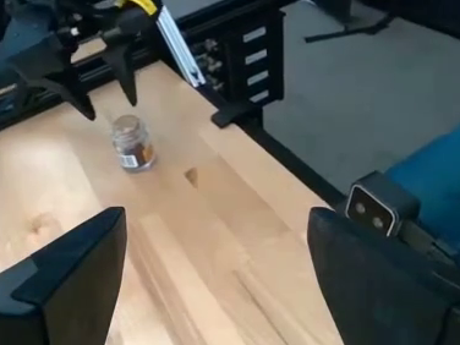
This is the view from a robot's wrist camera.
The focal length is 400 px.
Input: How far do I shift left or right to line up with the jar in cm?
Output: Around 6.6 centimetres left.
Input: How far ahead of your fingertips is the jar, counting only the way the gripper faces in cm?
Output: Looks like 31.7 centimetres.
